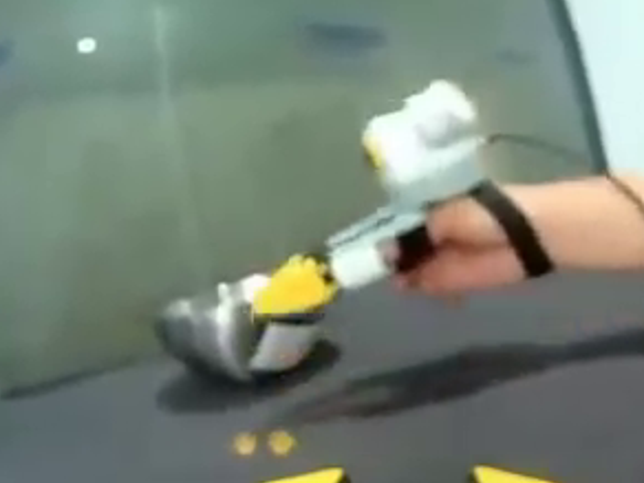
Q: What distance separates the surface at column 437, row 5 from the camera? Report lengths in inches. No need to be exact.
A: 43
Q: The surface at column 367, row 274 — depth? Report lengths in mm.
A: 303
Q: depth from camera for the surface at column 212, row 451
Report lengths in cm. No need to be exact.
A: 32
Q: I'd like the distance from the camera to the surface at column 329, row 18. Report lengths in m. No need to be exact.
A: 0.94
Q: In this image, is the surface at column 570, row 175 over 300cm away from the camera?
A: No.
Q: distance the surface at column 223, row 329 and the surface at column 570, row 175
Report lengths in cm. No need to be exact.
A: 133
